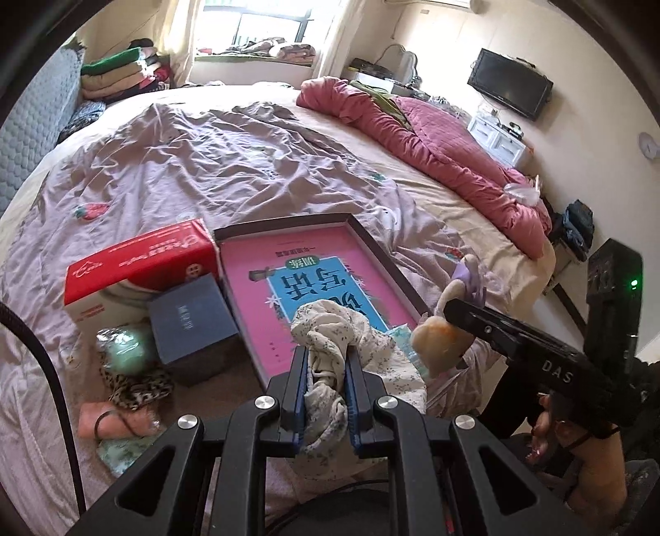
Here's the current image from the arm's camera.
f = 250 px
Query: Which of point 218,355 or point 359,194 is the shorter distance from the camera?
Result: point 218,355
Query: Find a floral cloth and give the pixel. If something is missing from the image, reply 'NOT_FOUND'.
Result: 330,330
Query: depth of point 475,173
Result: 726 millimetres
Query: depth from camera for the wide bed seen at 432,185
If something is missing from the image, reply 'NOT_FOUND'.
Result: 710 millimetres
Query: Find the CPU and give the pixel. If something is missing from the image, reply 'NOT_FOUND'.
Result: NOT_FOUND
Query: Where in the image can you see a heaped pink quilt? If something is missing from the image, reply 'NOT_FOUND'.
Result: 446,140
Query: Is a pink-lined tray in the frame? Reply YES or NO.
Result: YES
